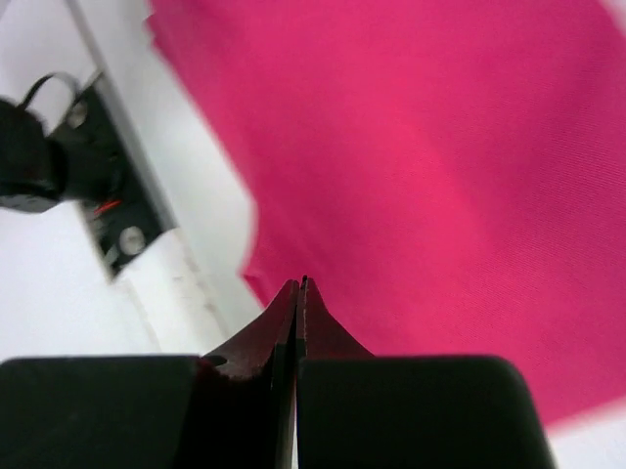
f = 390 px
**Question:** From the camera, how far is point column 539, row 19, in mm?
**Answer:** Point column 539, row 19 sits 229 mm from the camera.

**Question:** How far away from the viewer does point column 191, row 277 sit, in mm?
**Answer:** In camera coordinates, point column 191, row 277 has a depth of 380 mm.

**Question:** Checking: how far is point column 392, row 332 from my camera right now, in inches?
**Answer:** The distance between the lens and point column 392, row 332 is 10.9 in.

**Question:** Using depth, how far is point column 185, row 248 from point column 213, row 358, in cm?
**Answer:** Point column 213, row 358 lies at a distance from point column 185, row 248 of about 32.5 cm.

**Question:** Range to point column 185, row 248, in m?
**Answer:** The estimated depth of point column 185, row 248 from the camera is 0.382 m.

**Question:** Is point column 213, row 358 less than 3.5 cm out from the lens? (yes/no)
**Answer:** no

